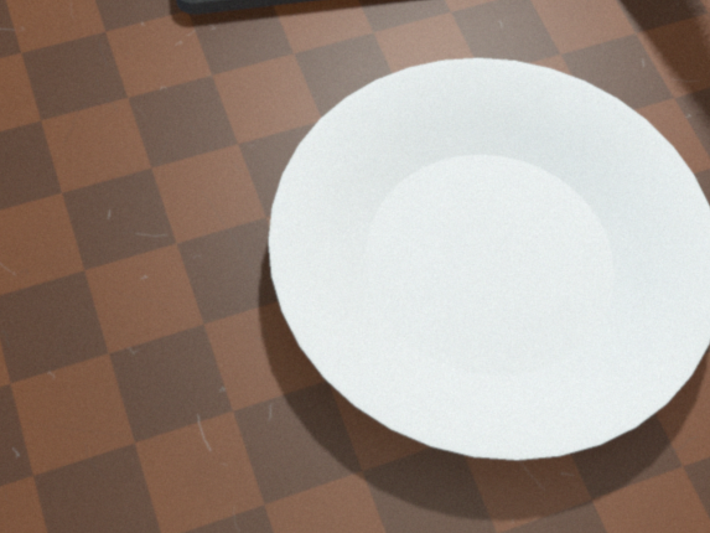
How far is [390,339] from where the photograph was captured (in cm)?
45.3

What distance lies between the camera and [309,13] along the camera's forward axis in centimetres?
53.5

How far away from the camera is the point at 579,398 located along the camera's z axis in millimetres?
438

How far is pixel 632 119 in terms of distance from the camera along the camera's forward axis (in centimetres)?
49.1

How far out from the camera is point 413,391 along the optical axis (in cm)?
43.6

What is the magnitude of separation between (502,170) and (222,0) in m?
0.153

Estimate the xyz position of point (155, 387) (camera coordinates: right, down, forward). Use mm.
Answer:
(-79, 48, 445)

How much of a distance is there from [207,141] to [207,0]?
7.2cm

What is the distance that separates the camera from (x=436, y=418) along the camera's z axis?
16.84 inches

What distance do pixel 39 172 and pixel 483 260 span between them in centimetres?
19.5

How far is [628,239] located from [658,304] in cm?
3.3

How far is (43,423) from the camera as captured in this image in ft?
1.432

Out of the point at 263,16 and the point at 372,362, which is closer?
the point at 372,362

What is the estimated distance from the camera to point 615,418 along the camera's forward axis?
428mm

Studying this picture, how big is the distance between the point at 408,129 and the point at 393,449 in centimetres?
14.2

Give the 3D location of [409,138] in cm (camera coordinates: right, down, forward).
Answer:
(2.4, -5.6, 49.4)

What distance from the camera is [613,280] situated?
47.2cm

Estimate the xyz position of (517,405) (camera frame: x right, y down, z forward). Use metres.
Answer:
(0.063, 0.054, 0.437)

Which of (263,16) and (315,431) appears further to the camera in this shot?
(263,16)

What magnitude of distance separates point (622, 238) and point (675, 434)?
85 millimetres
